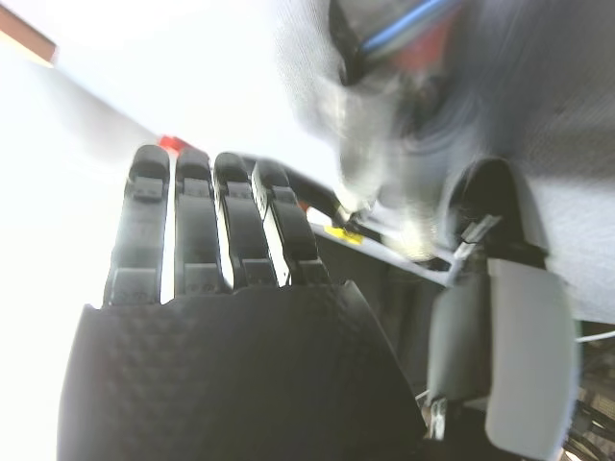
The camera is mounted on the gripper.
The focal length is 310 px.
How far from the camera would you say the surface at 330,194 is (cm)? Roughly is fine. Tell me briefly.
The z-distance from the camera to the surface at 330,194 is 31 cm.
How far from the camera would you say the surface at 308,195 is (cm)? Roughly is fine. Tell me briefly.
The z-distance from the camera to the surface at 308,195 is 31 cm.
